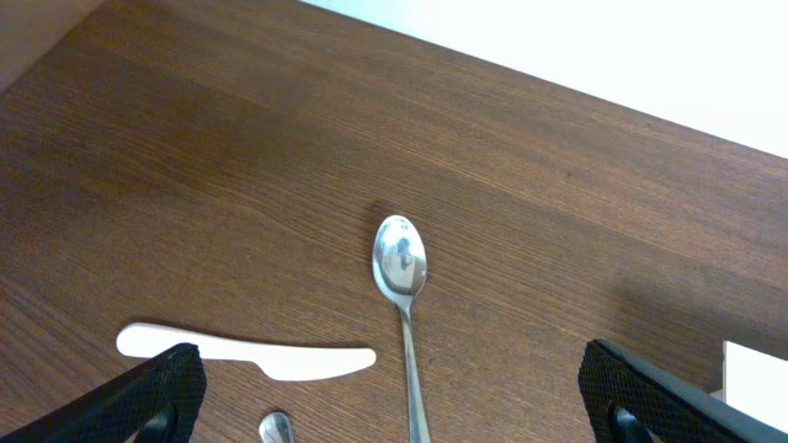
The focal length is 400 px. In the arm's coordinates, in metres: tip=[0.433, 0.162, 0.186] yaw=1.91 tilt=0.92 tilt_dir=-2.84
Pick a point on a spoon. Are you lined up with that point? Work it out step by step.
Spoon: at (400, 266)
Spot straight below the gripper: (376, 402)
Error right in the picture ~ 0.015 m
Error up in the picture ~ 0.092 m
Picture right, in the arm's axes = (cos(yaw), sin(yaw)) = (cos(1.91), sin(1.91)) = (-0.333, 0.943)
Picture up, in the arm's axes = (-sin(yaw), cos(yaw)) = (-0.943, -0.333)
Move = error right * picture right + error up * picture up = 0.015 * (-0.333, 0.943) + 0.092 * (-0.943, -0.333) = (-0.092, -0.016) m
Goal = tip + move = (0.433, 0.162) + (-0.092, -0.016) = (0.341, 0.146) m
Length of the move = sqrt((-0.092)**2 + (-0.016)**2) = 0.093 m
Lined up (within 0.02 m)? 0.093 >= 0.02, so no
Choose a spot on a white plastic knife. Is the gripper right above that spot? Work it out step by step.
White plastic knife: at (246, 355)
Spot straight below the gripper: (376, 402)
Error right in the picture ~ -0.092 m
Error up in the picture ~ 0.029 m
Picture right, in the arm's axes = (cos(yaw), sin(yaw)) = (cos(1.91), sin(1.91)) = (-0.333, 0.943)
Picture up, in the arm's axes = (-sin(yaw), cos(yaw)) = (-0.943, -0.333)
Move = error right * picture right + error up * picture up = -0.092 * (-0.333, 0.943) + 0.029 * (-0.943, -0.333) = (0.003, -0.096) m
Goal = tip + move = (0.433, 0.162) + (0.003, -0.096) = (0.436, 0.066) m
Length of the move = sqrt(0.003**2 + (-0.096)**2) = 0.096 m
Lined up (within 0.02 m)? 0.096 >= 0.02, so no
